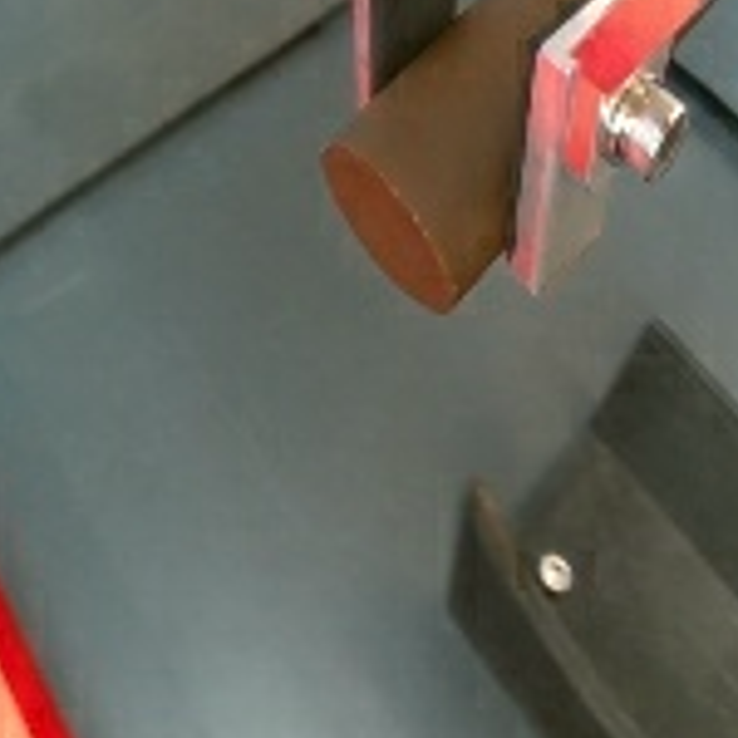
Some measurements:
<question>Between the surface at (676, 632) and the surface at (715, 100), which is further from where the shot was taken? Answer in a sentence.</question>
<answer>The more distant is the surface at (715, 100).</answer>
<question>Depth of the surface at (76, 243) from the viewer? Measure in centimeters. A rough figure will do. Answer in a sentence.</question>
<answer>I'd say 34 centimetres.</answer>
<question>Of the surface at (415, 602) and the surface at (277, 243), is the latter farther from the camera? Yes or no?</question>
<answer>yes</answer>
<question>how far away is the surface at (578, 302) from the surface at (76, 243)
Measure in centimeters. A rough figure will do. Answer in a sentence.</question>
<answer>It comes to 22 centimetres.</answer>
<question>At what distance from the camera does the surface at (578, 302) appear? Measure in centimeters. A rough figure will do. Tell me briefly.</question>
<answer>About 33 centimetres.</answer>
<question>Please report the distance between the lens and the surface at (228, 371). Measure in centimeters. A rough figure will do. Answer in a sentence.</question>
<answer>It's 32 centimetres away.</answer>
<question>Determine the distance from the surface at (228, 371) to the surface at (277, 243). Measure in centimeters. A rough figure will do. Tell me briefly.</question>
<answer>Close to 5 centimetres.</answer>
